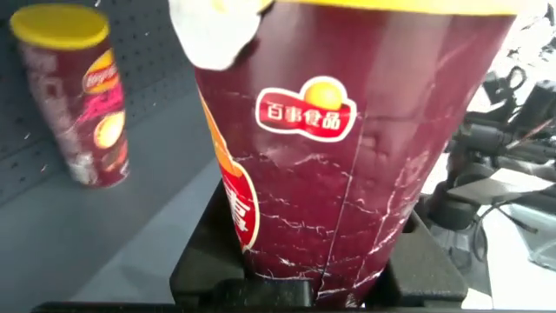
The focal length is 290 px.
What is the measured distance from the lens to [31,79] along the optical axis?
0.260 metres

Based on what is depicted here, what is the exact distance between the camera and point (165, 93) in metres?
0.513

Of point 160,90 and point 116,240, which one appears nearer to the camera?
point 116,240

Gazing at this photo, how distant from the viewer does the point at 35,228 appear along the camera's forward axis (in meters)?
0.316

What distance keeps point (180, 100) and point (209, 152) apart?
0.152m

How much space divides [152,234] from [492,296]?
501 mm

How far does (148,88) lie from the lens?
1.537ft

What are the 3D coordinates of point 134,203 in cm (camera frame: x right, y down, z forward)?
(-18.6, 5.8, 36.5)

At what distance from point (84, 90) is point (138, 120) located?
211 mm

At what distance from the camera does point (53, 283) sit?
11.03 inches

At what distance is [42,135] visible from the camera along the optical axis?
338 mm

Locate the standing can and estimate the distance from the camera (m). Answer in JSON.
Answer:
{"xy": [78, 96], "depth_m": 0.270}

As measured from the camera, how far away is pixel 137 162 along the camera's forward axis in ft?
1.365

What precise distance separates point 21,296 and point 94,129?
17.2 centimetres

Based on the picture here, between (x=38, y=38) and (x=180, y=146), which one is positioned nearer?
(x=38, y=38)

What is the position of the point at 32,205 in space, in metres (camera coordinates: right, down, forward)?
(-0.292, 0.055, 0.334)

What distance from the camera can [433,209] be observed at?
0.519 m

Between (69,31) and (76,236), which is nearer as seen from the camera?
(69,31)
